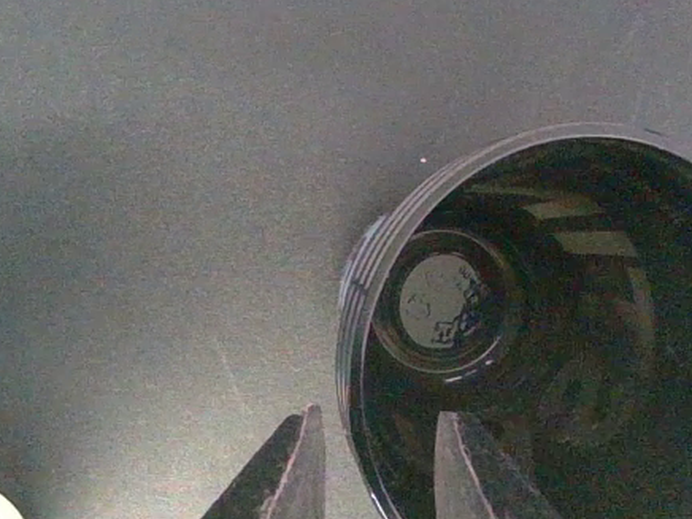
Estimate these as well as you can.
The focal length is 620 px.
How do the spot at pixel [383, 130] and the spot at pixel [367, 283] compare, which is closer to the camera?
the spot at pixel [367, 283]
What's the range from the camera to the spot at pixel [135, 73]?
about 19cm
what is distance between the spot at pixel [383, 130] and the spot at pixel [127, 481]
about 14cm
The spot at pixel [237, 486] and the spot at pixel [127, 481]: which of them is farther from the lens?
the spot at pixel [127, 481]
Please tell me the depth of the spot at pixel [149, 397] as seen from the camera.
about 20cm
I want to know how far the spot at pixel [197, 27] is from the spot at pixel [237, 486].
about 16cm
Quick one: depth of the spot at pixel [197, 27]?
about 20cm
